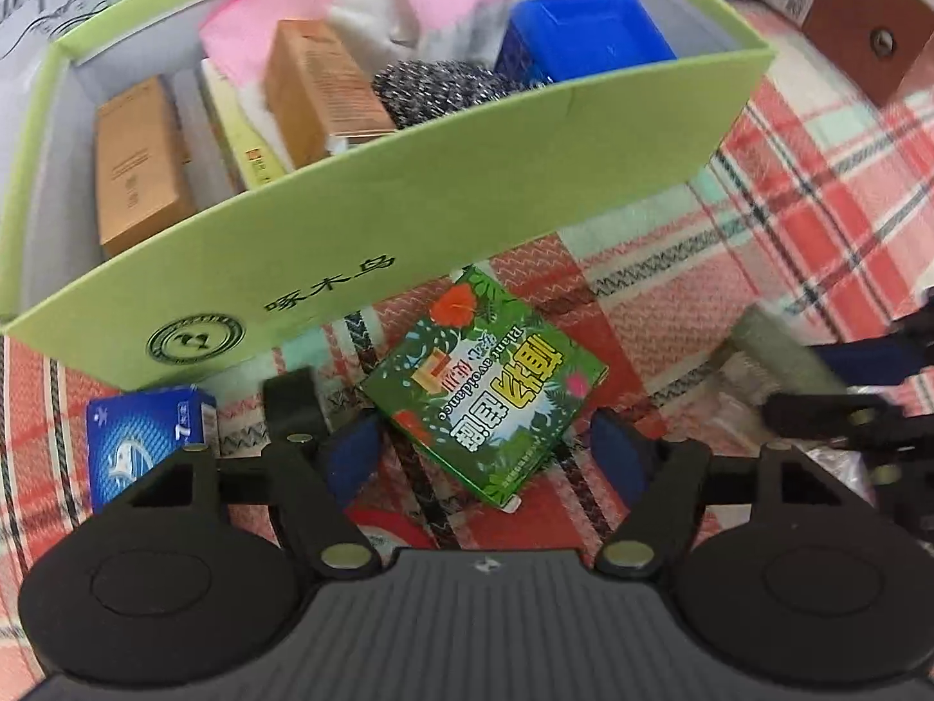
Measured from the camera's view, what's the offset of the blue box at [562, 37] from the green packet at [484, 382] in left/right, up/down and forward/back? [cm] right 2.7, then up 11.6, then back 0.8
Which side of the image would the blue box at [562, 37] move toward on its way to the green cardboard box at [369, 223], the left or the right? left
Is the width of the green packet at [484, 382] over 3 centimeters? Answer yes or no. yes
Tell me whether the green cardboard box at [369, 223] needs to go down or up in the image to reach the blue box at [562, 37]. up
